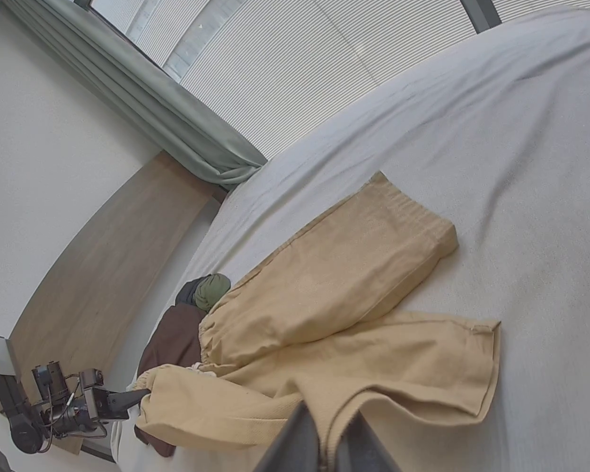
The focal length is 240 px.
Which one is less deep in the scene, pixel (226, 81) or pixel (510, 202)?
pixel (510, 202)
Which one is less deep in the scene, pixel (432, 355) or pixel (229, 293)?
pixel (432, 355)
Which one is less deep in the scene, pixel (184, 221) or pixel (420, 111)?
pixel (420, 111)
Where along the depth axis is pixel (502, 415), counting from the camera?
10.4 centimetres
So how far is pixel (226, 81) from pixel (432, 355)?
145.5 centimetres
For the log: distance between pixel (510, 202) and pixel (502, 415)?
21.0 centimetres
